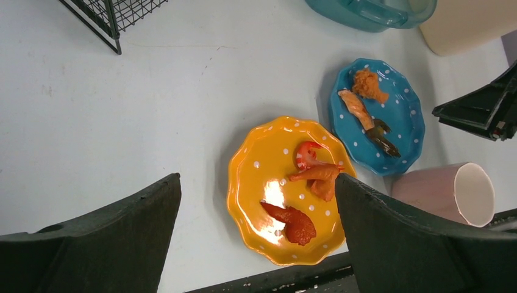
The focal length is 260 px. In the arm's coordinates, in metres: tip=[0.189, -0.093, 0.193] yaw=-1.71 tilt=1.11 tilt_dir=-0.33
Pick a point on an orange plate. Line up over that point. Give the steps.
Orange plate: at (263, 163)
Going straight down, the gripper lands at: (205, 192)
Gap right in the picture ≈ 0.075 m
Gap up in the picture ≈ 0.039 m
Picture right, in the arm's axes = (cos(yaw), sin(yaw)) = (cos(-1.71), sin(-1.71)) = (-0.139, -0.990)
Picture up, in the arm's axes = (-sin(yaw), cos(yaw)) = (0.990, -0.139)
Move = gap right × picture right + gap up × picture up = 0.075 × (-0.139, -0.990) + 0.039 × (0.990, -0.139) = (0.028, -0.080) m
New position = tip + move = (0.189, -0.093) + (0.028, -0.080) = (0.217, -0.173) m
Distance to move = √(0.028² + (-0.080)²) = 0.085 m
Lined up already (within 0.02 m)? 0.085 ≥ 0.02, so no
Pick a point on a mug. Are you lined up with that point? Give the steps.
Mug: at (449, 190)
Going straight down, the gripper lands at: (205, 192)
Gap right in the picture ≈ 0.301 m
Gap up in the picture ≈ -0.001 m
Picture right, in the arm's axes = (cos(yaw), sin(yaw)) = (cos(-1.71), sin(-1.71)) = (-0.139, -0.990)
Picture up, in the arm's axes = (-sin(yaw), cos(yaw)) = (0.990, -0.139)
Move = gap right × picture right + gap up × picture up = 0.301 × (-0.139, -0.990) + (-0.001) × (0.990, -0.139) = (-0.043, -0.298) m
New position = tip + move = (0.189, -0.093) + (-0.043, -0.298) = (0.146, -0.391) m
Distance to move = √((-0.043)² + (-0.298)²) = 0.301 m
Lined up (within 0.02 m)? 0.301 ≥ 0.02, so no
